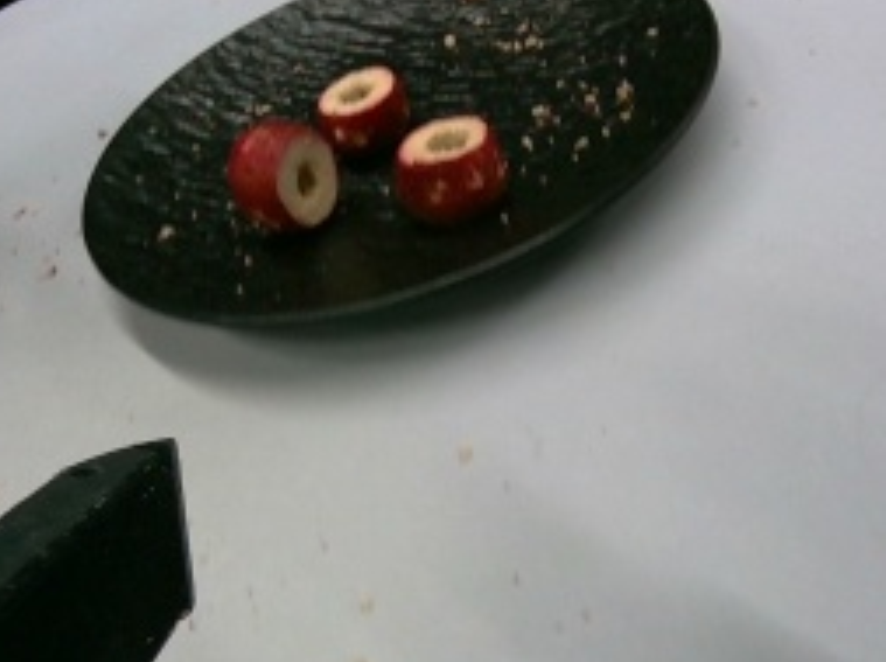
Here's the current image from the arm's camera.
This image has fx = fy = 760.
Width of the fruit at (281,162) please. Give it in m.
About 0.03 meters.
